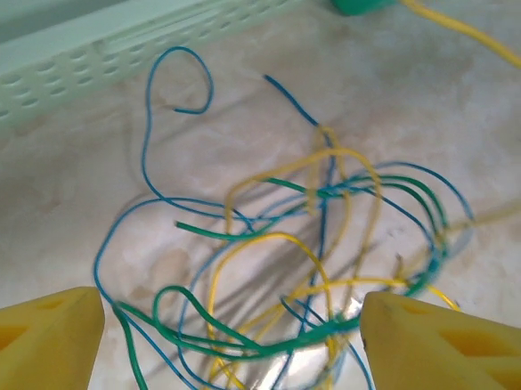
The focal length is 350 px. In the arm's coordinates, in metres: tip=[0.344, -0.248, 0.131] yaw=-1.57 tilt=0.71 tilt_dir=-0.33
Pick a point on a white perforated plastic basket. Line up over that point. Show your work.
White perforated plastic basket: pixel (20, 64)
Going straight down, the gripper lands at: (176, 278)
Error right in the image ~ -0.070 m
Error up in the image ~ 0.079 m
Image right, in the arm's axes = (cos(yaw), sin(yaw)) = (cos(-1.57), sin(-1.57)) = (0.001, -1.000)
Image up, in the arm's axes = (-sin(yaw), cos(yaw)) = (1.000, 0.001)
Move = error right * image right + error up * image up = -0.070 * (0.001, -1.000) + 0.079 * (1.000, 0.001) = (0.079, 0.070) m
Goal = tip + move = (0.344, -0.248) + (0.079, 0.070) = (0.423, -0.178) m
Distance to move = sqrt(0.079**2 + 0.070**2) = 0.106 m
Lined up to begin with (within 0.02 m)? 0.106 >= 0.02, so no
